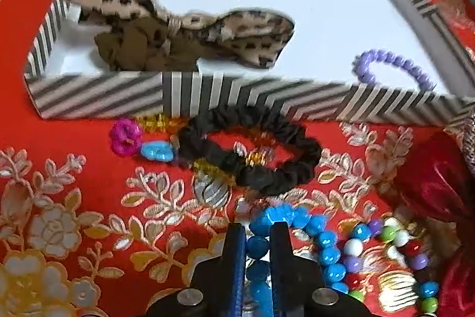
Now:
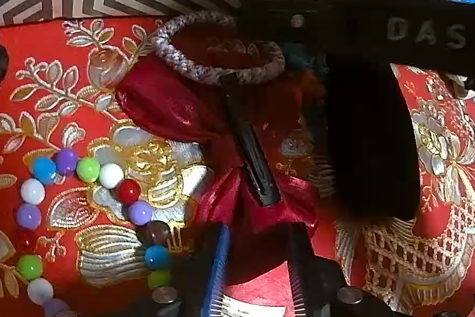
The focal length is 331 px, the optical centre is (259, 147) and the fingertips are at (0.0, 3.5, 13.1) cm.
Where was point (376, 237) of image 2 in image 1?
out of view
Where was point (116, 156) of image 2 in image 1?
[400, 226]
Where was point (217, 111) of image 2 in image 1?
[467, 202]
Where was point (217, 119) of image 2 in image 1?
[466, 208]
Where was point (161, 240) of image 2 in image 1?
[432, 279]
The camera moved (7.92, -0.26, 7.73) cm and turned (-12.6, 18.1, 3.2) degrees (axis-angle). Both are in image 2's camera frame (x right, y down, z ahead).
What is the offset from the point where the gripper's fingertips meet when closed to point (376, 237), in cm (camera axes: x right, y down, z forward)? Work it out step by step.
Same point in image 1: out of view, so can't triangulate
Depth ≈ 16.6 cm
Right of the camera ≈ 6.3 cm
Down from the camera ≈ 4.8 cm
From the fingertips = (right, down, depth) − fingertips = (6.3, 4.8, 16.6) − (0.0, 3.5, 13.1) = (6.3, 1.3, 3.5) cm
Would closing now pinch that exact spot? no
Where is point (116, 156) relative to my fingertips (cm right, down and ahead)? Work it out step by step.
Same point in image 1: (400, 226)
Lens distortion: too large to triangulate
Depth ≈ 12.3 cm
Right of the camera ≈ -5.7 cm
Down from the camera ≈ 0.3 cm
From the fingertips = (right, down, depth) − fingertips = (-5.7, 0.3, 12.3) − (0.0, 3.5, 13.1) = (-5.7, -3.2, -0.8) cm
Would closing now pinch that exact spot? no
